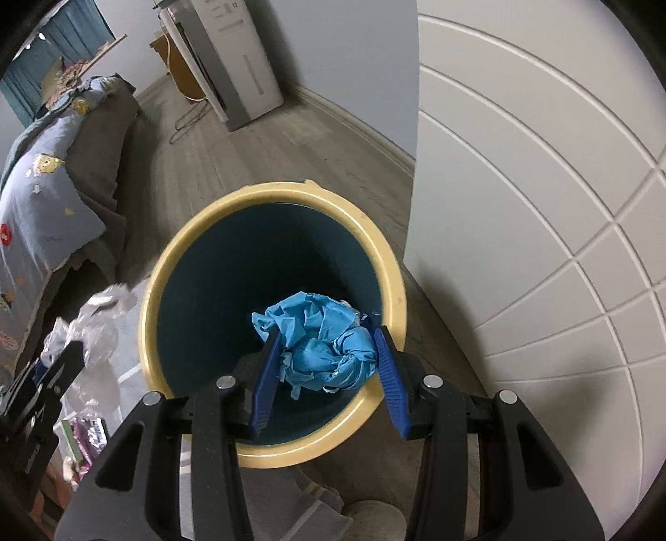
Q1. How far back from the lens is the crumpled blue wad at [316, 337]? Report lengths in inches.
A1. 4.6 inches

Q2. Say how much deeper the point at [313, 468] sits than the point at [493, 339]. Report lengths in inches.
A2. 3.6 inches

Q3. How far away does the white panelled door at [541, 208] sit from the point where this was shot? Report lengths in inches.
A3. 4.6 inches

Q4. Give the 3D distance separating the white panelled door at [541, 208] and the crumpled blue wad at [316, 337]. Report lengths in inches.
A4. 6.2 inches

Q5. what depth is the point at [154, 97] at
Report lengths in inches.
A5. 60.4 inches

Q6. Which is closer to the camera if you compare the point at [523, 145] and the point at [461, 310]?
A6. the point at [523, 145]

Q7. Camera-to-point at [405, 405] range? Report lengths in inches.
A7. 2.7 inches

